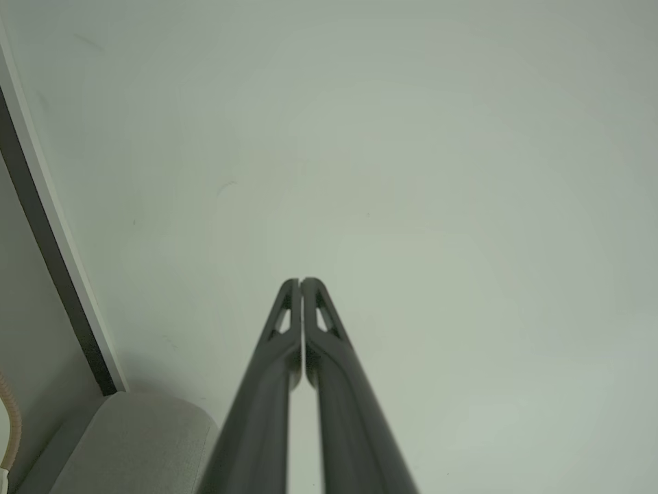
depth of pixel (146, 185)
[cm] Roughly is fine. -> 55 centimetres.
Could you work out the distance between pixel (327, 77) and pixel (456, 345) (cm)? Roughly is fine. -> 60 centimetres.
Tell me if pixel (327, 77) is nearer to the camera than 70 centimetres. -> Yes.
